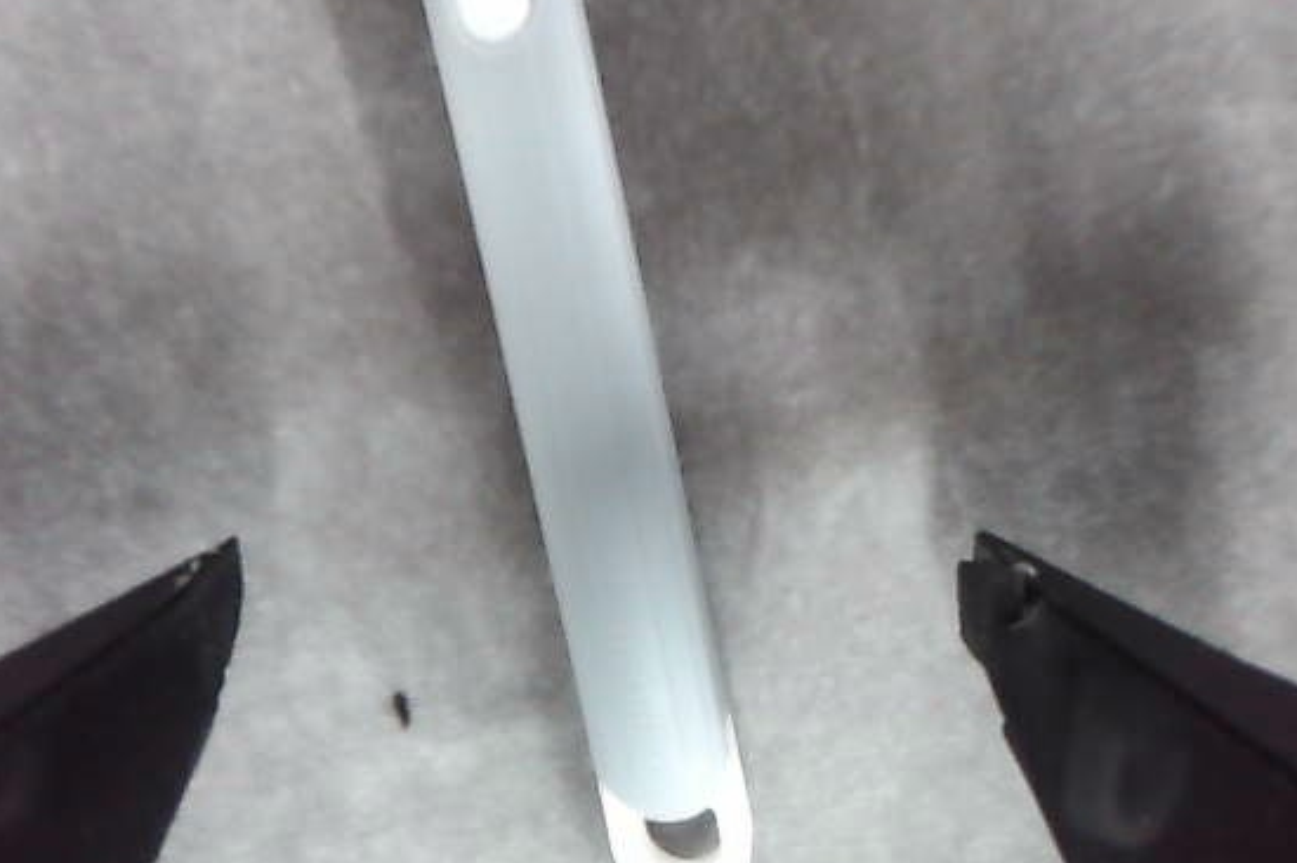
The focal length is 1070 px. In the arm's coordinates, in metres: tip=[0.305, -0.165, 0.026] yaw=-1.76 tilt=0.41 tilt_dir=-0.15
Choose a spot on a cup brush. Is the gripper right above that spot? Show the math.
Cup brush: at (571, 380)
Spot straight below the gripper: (607, 570)
Gap right in the image ≈ -0.004 m
Gap up in the image ≈ 0.024 m
Image right, in the arm's axes = (cos(yaw), sin(yaw)) = (cos(-1.76), sin(-1.76)) = (-0.188, -0.982)
Image up, in the arm's axes = (-sin(yaw), cos(yaw)) = (0.982, -0.188)
Move = gap right × image right + gap up × image up = -0.004 × (-0.188, -0.982) + 0.024 × (0.982, -0.188) = (0.024, -0.001) m
Target = tip + move = (0.305, -0.165) + (0.024, -0.001) = (0.329, -0.166) m
Length of the move = √(0.024² + (-0.001)²) = 0.024 m
Lined up (within 0.02 m)? 0.024 ≥ 0.02, so no
